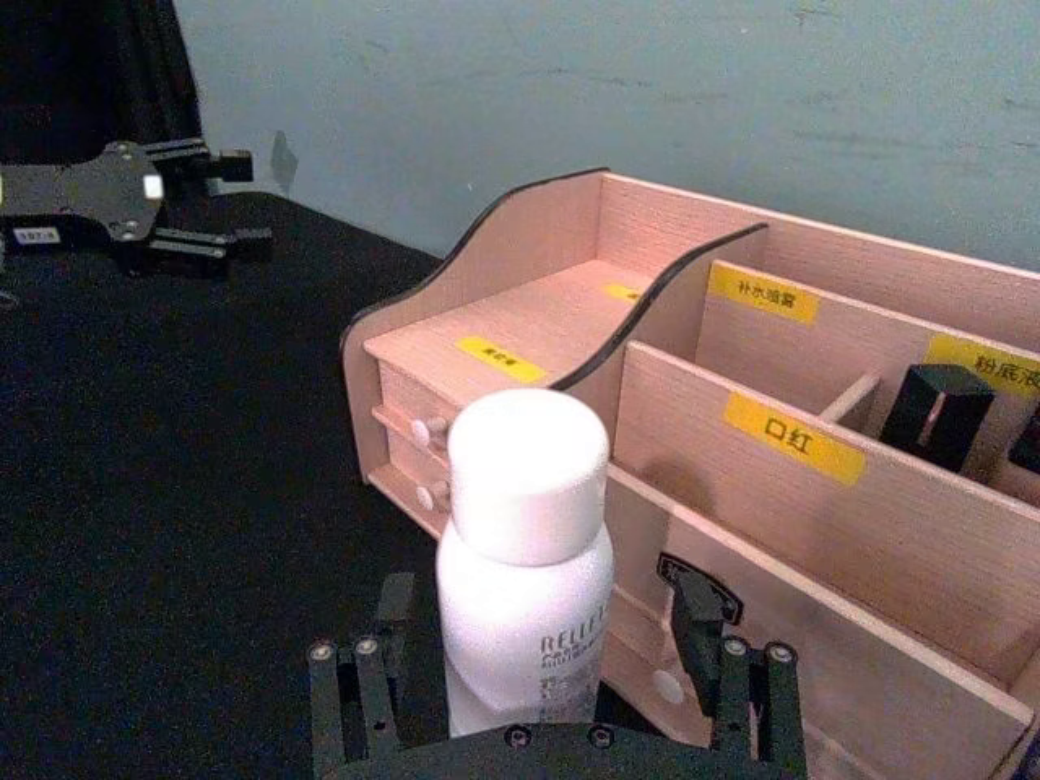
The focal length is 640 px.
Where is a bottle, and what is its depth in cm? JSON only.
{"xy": [525, 553], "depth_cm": 13.5}
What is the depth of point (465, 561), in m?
0.14
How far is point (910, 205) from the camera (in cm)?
34.5
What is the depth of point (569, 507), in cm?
13.0
